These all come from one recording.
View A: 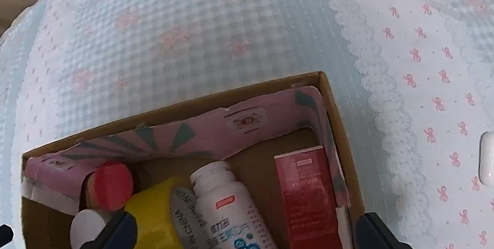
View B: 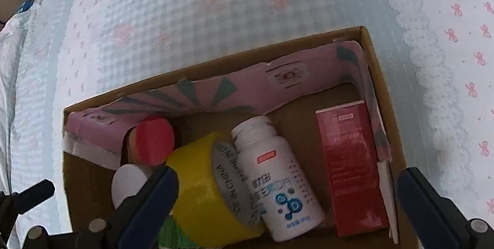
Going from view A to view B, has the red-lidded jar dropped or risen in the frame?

risen

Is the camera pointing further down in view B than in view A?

yes

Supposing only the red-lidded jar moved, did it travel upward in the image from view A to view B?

yes

